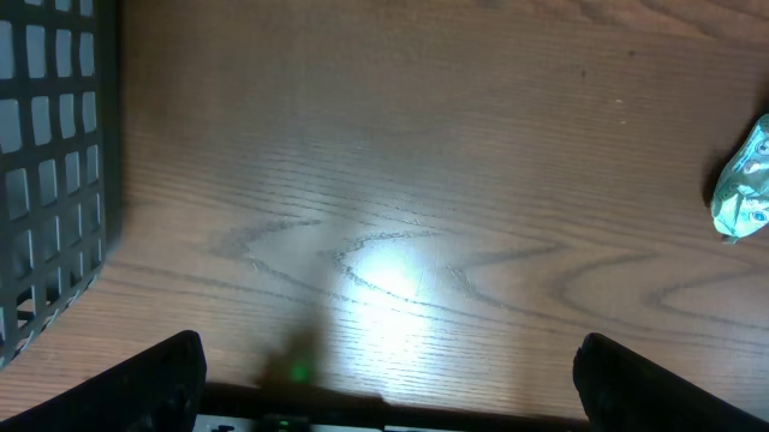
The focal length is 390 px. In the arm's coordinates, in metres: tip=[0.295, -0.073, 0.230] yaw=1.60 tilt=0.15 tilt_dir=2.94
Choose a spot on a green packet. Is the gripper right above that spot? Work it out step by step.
Green packet: at (740, 197)
Going straight down, the gripper lands at: (376, 168)
Offset right in the picture ≈ 0.282 m
Offset up in the picture ≈ -0.015 m
Picture right, in the arm's axes = (cos(yaw), sin(yaw)) = (cos(1.60), sin(1.60)) = (-0.029, 1.000)
Picture up, in the arm's axes = (-sin(yaw), cos(yaw)) = (-1.000, -0.029)
Move = offset right × picture right + offset up × picture up = 0.282 × (-0.029, 1.000) + (-0.015) × (-1.000, -0.029) = (0.007, 0.282) m
New position = tip + move = (0.295, -0.073) + (0.007, 0.282) = (0.302, 0.209) m
Distance to move = √(0.007² + 0.282²) = 0.282 m
Lined up (within 0.02 m)? 0.282 ≥ 0.02, so no
